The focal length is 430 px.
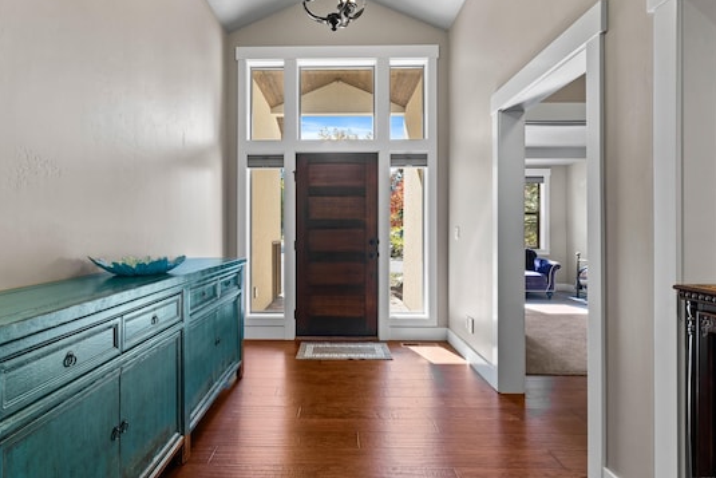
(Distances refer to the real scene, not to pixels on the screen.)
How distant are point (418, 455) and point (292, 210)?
9.26 ft

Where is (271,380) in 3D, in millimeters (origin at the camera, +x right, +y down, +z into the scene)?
(-678, 1095, 3294)

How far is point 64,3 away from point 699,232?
2.69 meters

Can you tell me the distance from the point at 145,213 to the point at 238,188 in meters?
1.87

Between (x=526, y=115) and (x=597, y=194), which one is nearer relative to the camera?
(x=597, y=194)

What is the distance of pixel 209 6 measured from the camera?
382 centimetres

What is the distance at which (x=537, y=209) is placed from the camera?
29.5ft

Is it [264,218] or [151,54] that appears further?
[264,218]

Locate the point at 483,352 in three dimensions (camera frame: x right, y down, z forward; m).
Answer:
(0.99, 0.90, 3.47)

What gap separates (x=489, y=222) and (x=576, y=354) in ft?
5.81

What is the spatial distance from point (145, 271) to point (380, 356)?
243 centimetres

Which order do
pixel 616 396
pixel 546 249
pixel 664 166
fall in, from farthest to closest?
pixel 546 249, pixel 616 396, pixel 664 166

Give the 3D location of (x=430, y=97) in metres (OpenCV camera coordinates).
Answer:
(0.76, -1.50, 4.51)

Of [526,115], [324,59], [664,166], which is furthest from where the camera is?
[324,59]

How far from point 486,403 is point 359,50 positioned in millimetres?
3525

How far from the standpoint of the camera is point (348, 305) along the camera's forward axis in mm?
4544

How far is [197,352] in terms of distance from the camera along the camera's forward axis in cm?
233

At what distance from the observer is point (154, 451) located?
1.80 meters

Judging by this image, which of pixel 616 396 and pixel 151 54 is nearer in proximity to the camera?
pixel 616 396

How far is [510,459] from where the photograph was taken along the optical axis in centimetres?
227

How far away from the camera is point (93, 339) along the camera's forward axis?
136cm

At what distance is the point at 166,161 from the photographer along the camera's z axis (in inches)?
115

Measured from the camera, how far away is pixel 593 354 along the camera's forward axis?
2.01m
